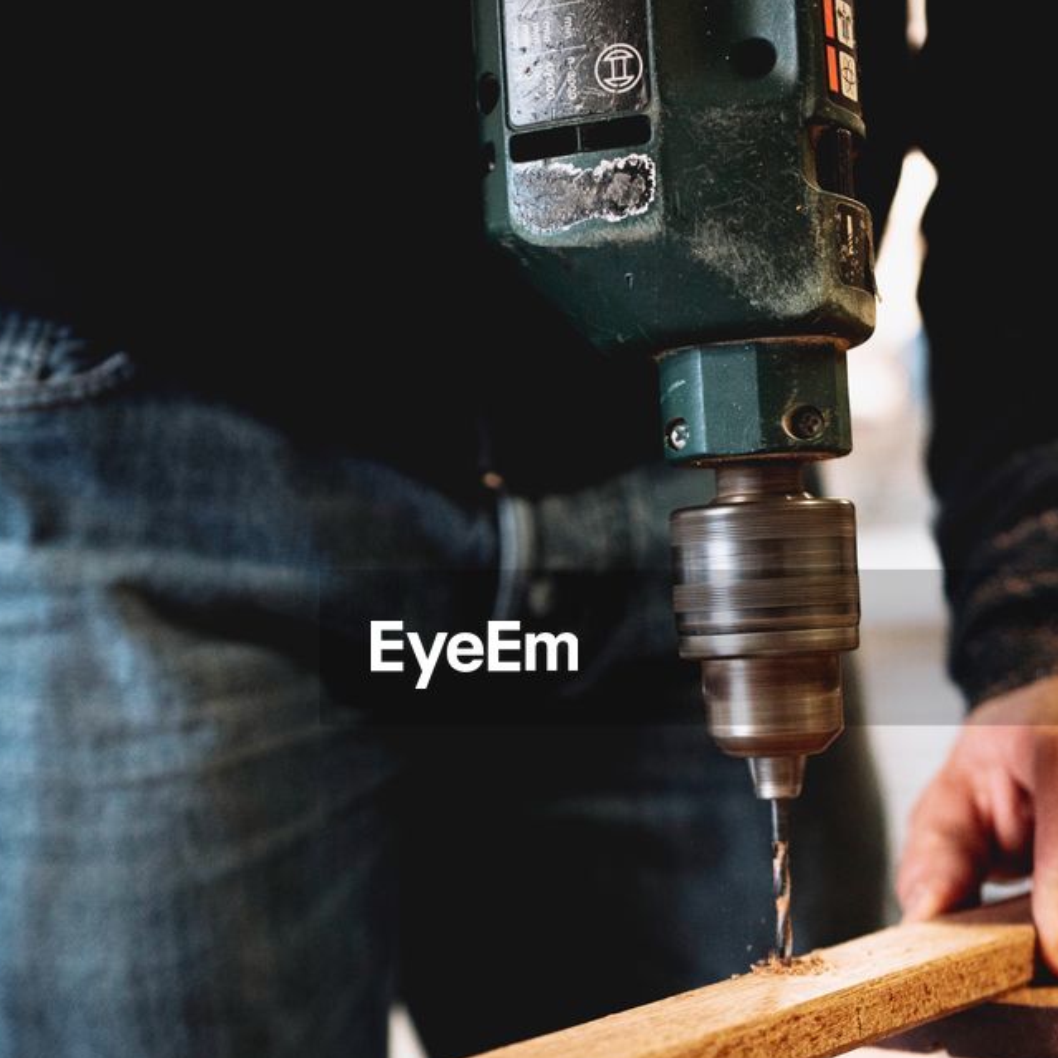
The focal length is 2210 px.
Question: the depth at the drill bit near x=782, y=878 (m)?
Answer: Depth: 0.548 m.

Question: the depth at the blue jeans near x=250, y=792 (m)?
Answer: Depth: 0.648 m.

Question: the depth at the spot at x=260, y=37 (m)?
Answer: Depth: 0.613 m.

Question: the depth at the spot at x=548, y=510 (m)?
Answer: Depth: 0.670 m.

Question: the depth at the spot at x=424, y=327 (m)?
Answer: Depth: 0.646 m.

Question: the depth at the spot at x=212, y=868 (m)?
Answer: Depth: 0.641 m.

